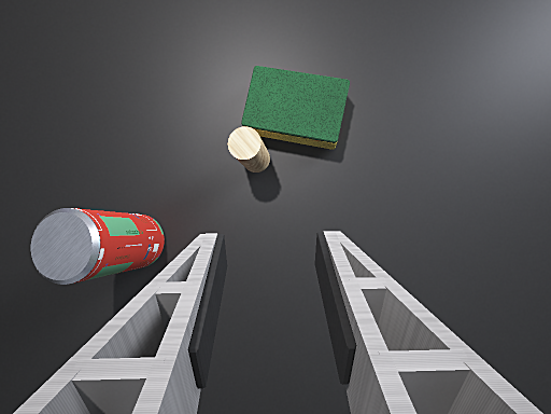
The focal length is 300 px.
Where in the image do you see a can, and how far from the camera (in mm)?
(94,244), 253 mm

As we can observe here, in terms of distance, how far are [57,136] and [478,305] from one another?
558mm

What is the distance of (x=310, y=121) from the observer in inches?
12.96

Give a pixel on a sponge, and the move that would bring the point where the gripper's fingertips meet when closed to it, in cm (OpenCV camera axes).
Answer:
(296, 106), offset (2.5, -12.4, 24.5)

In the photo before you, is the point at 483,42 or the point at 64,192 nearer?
the point at 483,42

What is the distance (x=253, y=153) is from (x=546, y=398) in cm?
39.6

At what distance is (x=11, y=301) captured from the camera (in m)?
0.39

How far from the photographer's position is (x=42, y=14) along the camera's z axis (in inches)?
16.48

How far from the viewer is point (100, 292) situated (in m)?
0.38

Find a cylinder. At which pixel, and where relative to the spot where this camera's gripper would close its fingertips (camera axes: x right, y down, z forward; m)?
(249, 149), offset (-0.025, -0.070, 0.212)

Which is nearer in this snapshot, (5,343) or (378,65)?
(378,65)

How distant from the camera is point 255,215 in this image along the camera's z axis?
0.36 m

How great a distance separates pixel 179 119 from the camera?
0.38 metres

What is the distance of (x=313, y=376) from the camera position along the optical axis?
340 millimetres

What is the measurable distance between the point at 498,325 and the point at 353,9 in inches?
15.75

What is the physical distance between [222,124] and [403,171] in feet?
0.74

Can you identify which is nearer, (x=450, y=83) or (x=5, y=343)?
(x=450, y=83)

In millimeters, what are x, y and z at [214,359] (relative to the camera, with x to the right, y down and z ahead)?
(-72, 181, 355)

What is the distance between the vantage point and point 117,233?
282 millimetres

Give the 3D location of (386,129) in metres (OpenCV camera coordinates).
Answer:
(0.131, -0.091, 0.351)
